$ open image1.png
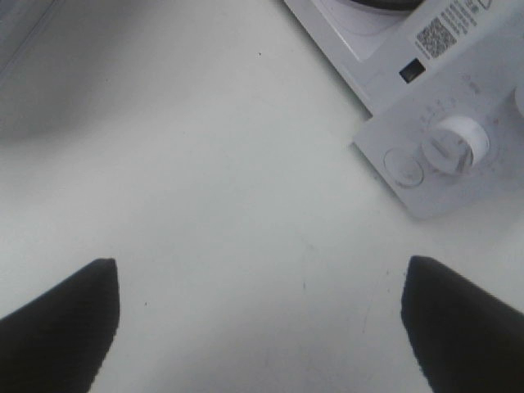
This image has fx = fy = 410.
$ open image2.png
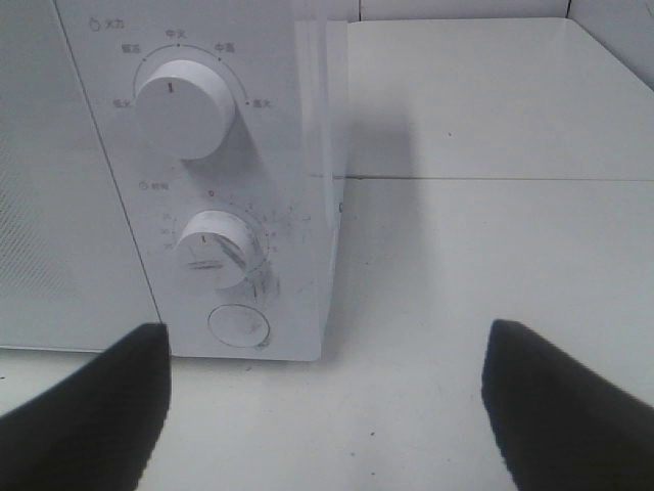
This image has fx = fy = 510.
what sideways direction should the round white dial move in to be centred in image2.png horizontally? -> right
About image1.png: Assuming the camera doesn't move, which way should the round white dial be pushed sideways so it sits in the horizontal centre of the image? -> left
